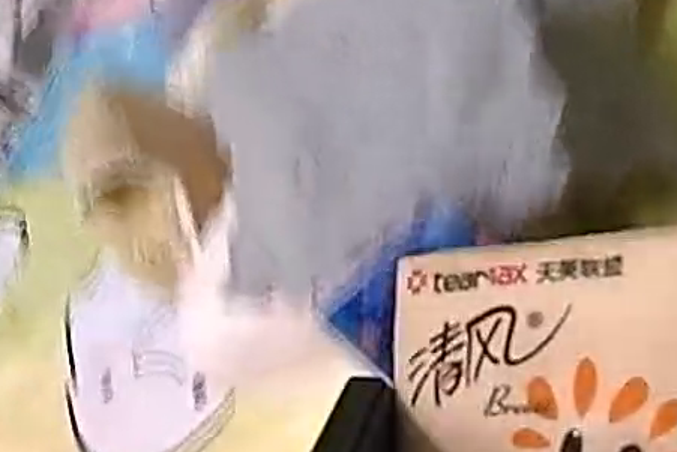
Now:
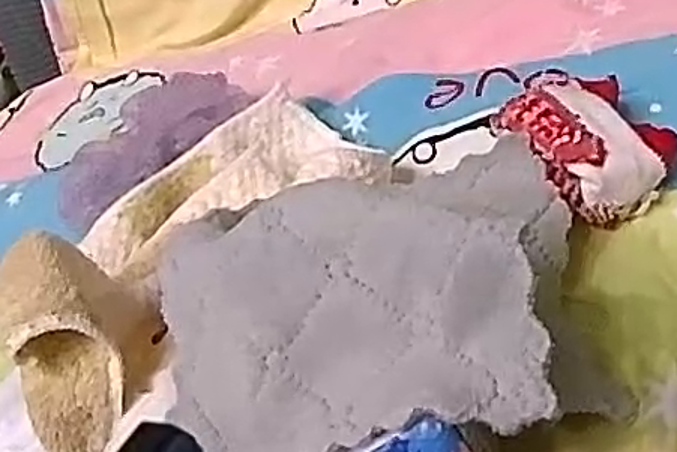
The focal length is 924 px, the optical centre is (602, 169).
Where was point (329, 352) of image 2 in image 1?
[353, 151]
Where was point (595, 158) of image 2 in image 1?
out of view
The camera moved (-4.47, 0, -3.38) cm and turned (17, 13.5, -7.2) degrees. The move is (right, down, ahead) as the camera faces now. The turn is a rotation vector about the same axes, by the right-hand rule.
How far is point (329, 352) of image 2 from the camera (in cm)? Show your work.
In image 1: (353, 151)
Lens distortion: too large to triangulate
Depth ≈ 23.5 cm
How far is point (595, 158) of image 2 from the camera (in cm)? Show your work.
In image 1: out of view, so can't triangulate
Depth ≈ 34.4 cm
